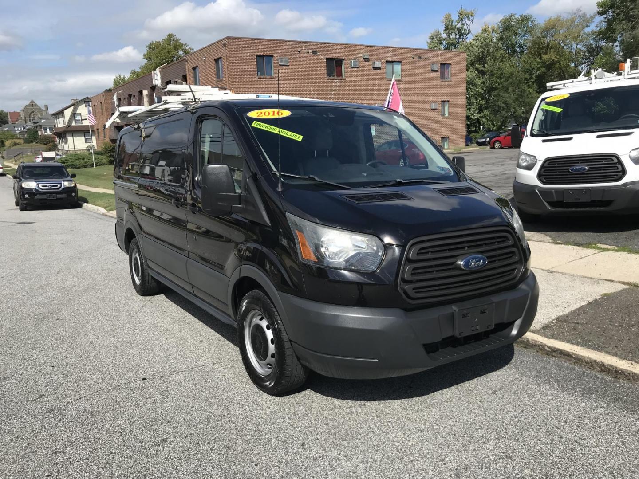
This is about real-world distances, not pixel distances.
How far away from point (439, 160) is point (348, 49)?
121ft

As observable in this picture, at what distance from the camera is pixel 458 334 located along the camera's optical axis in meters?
3.41

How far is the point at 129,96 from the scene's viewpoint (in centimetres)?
5506

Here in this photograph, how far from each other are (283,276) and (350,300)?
0.49 meters

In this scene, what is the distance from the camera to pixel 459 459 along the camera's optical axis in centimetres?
305

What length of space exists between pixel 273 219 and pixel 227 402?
4.43 feet

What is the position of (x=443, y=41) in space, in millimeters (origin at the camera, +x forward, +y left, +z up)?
(76938, -17536, 27914)

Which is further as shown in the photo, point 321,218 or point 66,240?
point 66,240

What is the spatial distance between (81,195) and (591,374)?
23003 millimetres

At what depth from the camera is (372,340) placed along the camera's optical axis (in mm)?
3221

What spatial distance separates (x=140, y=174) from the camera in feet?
20.5

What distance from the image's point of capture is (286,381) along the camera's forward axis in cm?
370

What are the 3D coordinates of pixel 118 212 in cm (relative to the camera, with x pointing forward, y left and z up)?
(741, 273, 36)

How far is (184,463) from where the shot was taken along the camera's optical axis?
10.2ft

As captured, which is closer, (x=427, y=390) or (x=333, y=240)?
(x=333, y=240)

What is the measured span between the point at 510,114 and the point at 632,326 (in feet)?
178

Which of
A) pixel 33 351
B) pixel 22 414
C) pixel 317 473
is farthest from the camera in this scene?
pixel 33 351

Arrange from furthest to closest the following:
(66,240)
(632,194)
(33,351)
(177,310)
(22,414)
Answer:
(66,240), (632,194), (177,310), (33,351), (22,414)

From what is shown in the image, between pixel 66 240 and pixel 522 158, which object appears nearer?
pixel 522 158

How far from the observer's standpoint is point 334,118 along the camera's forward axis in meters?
4.55

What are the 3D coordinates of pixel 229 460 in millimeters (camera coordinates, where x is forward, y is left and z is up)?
(3125, 517, -1263)

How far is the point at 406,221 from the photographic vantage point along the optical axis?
3.32m

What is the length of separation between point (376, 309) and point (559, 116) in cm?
733
